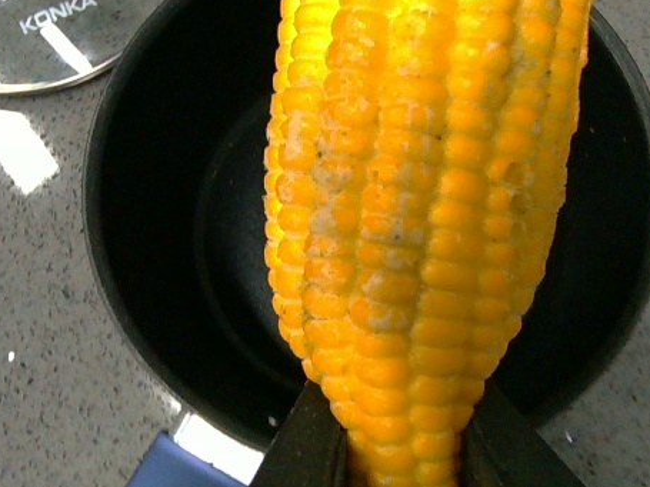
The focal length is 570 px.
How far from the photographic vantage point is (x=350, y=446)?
0.077m

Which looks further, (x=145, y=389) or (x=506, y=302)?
(x=145, y=389)

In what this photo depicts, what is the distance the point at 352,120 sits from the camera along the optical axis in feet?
0.239

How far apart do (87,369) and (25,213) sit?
0.243 feet

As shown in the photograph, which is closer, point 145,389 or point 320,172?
point 320,172

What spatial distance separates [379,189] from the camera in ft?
0.237

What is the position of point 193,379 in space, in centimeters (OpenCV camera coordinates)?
(-3.6, 3.7, 15.5)

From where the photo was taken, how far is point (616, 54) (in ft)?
0.516

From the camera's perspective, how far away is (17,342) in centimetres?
23.3

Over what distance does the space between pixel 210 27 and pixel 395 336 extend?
0.153 meters

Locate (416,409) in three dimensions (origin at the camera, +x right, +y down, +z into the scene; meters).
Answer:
(0.012, 0.021, 0.074)

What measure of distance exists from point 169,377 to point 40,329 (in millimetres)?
118

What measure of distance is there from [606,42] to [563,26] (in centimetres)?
9.9

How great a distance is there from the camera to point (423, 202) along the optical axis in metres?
0.072

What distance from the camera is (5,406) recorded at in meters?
0.228

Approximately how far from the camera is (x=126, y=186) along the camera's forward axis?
182mm

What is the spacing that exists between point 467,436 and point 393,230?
1.15 inches

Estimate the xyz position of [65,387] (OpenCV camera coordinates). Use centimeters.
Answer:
(-10.4, 5.8, 22.8)

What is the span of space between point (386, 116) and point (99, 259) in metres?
0.112

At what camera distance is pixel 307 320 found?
0.256 ft
